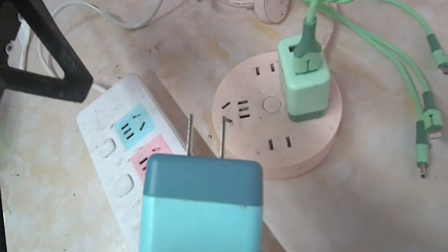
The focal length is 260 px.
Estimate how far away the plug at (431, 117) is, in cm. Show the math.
Actual size ≈ 3.3 cm
Endpoints: (427, 90), (435, 138)
Size in pixels = √((435 - 427)² + (138 - 90)²) = 49 px
Distance from the camera = focal length × actual size / size in pixels = 260 × 3.3 / 49 = 17.5 cm
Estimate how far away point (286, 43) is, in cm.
17.5
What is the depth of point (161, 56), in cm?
31.3
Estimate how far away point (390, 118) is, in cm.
20.3
